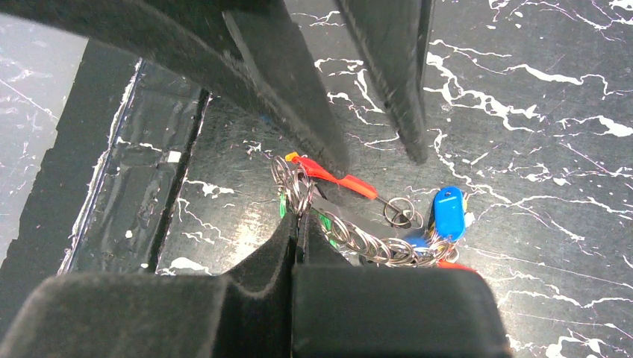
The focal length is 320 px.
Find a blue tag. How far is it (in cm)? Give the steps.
Location: (449, 198)
Edges: (435, 215), (464, 213)
Span in the image = √((464 − 435)² + (215 − 213)²) = 29 px
Actual span ≈ 2.1 cm
Depth = focal length × actual span ÷ span in the image = 320 × 2.1 ÷ 29 = 23.2 cm
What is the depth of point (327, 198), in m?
0.265
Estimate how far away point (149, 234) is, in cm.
26.9
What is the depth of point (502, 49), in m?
0.284
